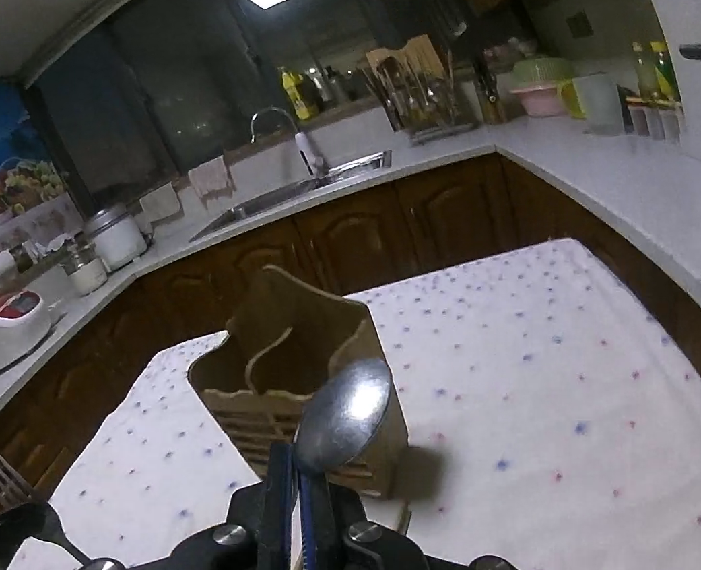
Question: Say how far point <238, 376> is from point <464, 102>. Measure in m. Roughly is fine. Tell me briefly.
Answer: About 1.60 m, straight-line.

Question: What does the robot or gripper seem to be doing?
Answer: putting a spoon into a utensil holder

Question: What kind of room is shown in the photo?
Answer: a kitchen

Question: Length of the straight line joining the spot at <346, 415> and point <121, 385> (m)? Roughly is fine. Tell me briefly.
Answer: They're about 1.47 m apart.

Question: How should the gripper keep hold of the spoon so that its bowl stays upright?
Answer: grip the handle firmly

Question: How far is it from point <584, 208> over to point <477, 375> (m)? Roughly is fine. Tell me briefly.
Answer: approx 0.43 m

